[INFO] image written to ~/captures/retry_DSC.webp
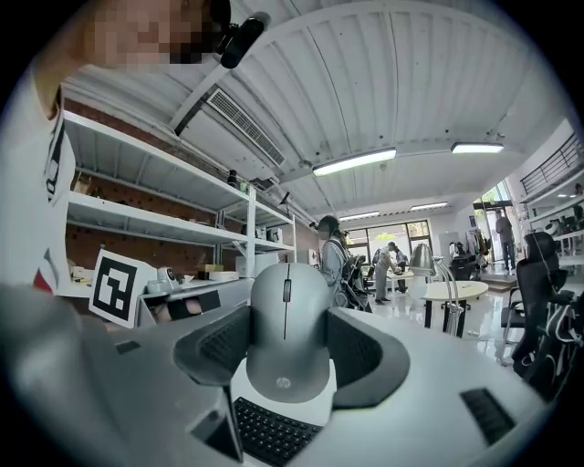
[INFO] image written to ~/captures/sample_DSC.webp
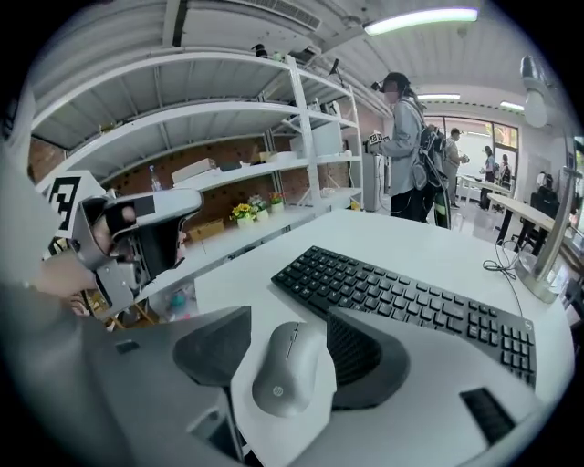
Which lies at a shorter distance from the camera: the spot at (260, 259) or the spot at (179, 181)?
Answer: spot at (260, 259)
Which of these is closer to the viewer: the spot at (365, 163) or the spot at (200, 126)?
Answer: spot at (200, 126)
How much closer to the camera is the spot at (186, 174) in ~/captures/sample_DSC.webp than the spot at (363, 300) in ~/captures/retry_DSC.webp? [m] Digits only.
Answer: 0.38
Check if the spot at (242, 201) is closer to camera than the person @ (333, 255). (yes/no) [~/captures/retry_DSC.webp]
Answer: no
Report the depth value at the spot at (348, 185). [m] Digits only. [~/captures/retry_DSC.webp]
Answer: 2.86
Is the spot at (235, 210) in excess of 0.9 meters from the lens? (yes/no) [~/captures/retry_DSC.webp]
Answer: yes
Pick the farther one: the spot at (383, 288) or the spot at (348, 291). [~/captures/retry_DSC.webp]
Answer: spot at (383, 288)
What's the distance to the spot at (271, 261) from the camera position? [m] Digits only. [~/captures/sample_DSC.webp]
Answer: 0.32
